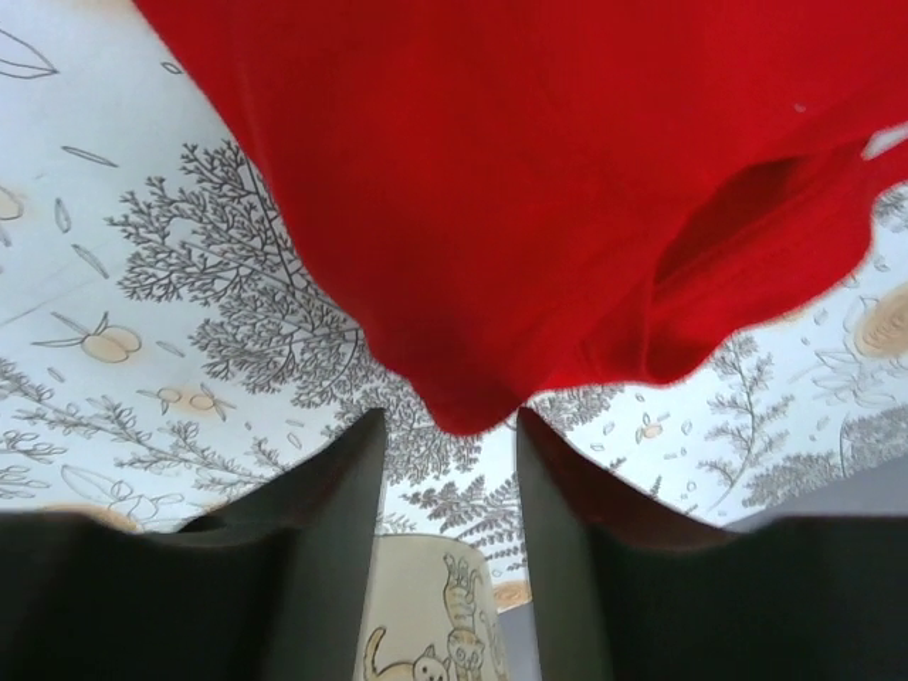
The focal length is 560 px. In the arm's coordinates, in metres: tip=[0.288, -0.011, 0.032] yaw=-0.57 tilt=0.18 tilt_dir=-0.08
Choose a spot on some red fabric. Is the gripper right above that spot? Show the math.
Red fabric: pixel (544, 192)
Spot straight below the gripper: (449, 418)
Error right in the picture ≈ 0.021 m
Error up in the picture ≈ 0.062 m
Picture right, in the arm's axes = (cos(yaw), sin(yaw)) = (cos(-0.57), sin(-0.57)) = (0.842, -0.540)
Picture up, in the arm's axes = (-sin(yaw), cos(yaw)) = (0.540, 0.842)
Move = error right × picture right + error up × picture up = 0.021 × (0.842, -0.540) + 0.062 × (0.540, 0.842) = (0.051, 0.041) m
New position = tip + move = (0.288, -0.011) + (0.051, 0.041) = (0.339, 0.030) m
Length of the move = √(0.051² + 0.041²) = 0.065 m
Lined up (within 0.02 m)? 0.065 ≥ 0.02, so no
